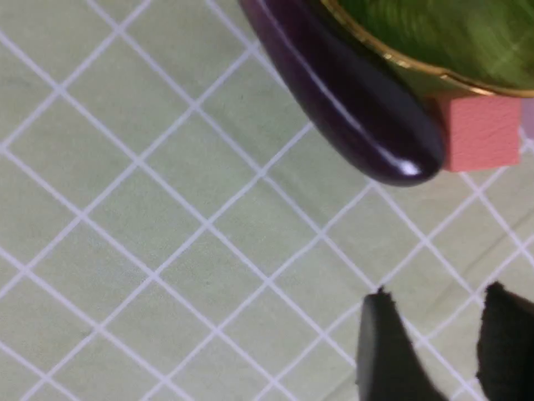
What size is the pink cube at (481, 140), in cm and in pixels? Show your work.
Physical size ≈ 3.5 cm
Endpoints: (479, 96), (483, 169)
Size in the image = √((483 − 479)² + (169 − 96)²) = 73 px
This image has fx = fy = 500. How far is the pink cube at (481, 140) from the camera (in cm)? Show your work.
Distance from the camera = focal length × physical size / size in the image = 500 × 3.5 / 73 = 24.0 cm
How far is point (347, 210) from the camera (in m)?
0.275
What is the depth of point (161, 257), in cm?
26.5
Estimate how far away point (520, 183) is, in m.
0.289
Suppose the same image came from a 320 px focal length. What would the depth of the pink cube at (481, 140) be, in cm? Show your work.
Distance from the camera = focal length × physical size / size in the image = 320 × 3.5 / 73 = 15.3 cm
